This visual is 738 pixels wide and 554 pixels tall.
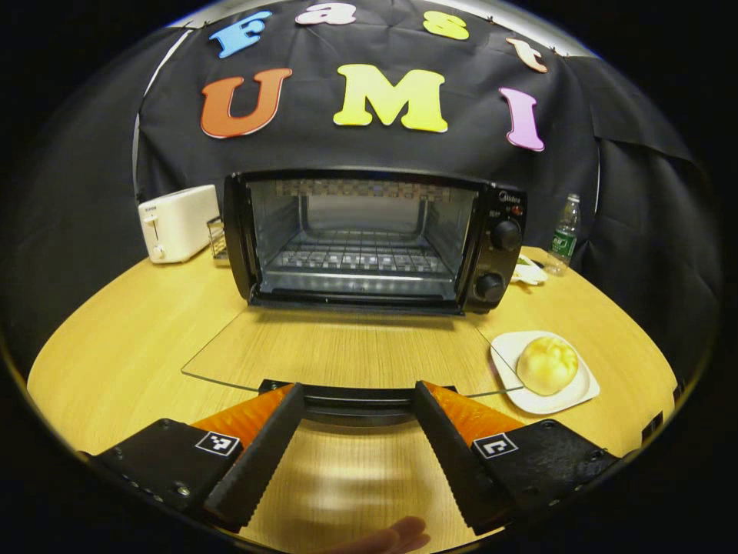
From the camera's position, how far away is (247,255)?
25.3cm

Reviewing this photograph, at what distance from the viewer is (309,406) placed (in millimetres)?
139

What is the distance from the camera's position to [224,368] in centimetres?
18.9

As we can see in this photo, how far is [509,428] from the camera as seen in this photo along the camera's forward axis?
0.075 metres

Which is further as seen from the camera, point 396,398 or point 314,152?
point 314,152

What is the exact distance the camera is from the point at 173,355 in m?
0.190

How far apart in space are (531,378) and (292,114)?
801mm

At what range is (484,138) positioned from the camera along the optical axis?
0.561 m

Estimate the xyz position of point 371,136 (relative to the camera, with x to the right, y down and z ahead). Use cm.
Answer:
(0.9, -43.2, 56.6)

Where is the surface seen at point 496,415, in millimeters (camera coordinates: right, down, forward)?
(63, 76, 90)

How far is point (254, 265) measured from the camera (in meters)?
0.260

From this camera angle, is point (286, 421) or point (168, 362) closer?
point (286, 421)

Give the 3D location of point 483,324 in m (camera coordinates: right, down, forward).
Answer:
(0.139, 0.064, 0.270)

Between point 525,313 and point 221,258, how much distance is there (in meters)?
0.499

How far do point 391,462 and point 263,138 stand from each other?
31.09 inches

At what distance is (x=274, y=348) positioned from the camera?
224 millimetres

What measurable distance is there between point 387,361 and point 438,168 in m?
0.606

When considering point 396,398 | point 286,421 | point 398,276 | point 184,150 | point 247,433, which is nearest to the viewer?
point 247,433

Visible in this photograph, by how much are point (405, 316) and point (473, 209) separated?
156 mm

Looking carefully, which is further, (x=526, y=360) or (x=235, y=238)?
(x=235, y=238)

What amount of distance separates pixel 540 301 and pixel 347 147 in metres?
0.605

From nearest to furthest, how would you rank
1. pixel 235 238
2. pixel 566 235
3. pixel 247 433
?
pixel 247 433 → pixel 235 238 → pixel 566 235

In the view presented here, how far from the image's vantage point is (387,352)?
22.7cm
